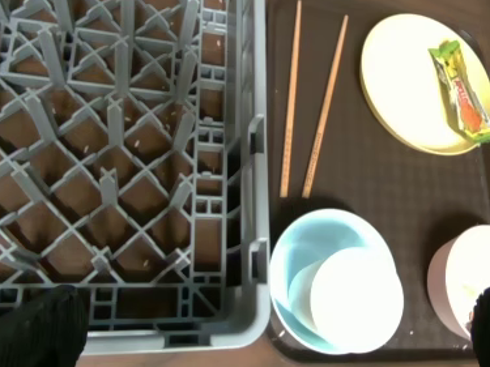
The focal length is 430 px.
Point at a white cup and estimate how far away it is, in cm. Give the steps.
Pixel: (344, 291)
Edge pixels: (328, 258), (371, 350)
Size in pixels = √((371 − 328)² + (350 − 258)²) = 102 px
Real size ≈ 7.7 cm
Depth = focal length × real size / size in pixels = 430 × 7.7 / 102 = 32.5 cm
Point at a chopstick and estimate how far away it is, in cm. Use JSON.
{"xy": [339, 50], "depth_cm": 49.6}
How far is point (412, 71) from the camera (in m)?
0.519
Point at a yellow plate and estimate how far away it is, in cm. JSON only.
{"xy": [399, 81], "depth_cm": 50.8}
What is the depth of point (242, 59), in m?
0.379
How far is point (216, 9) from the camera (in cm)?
45.0
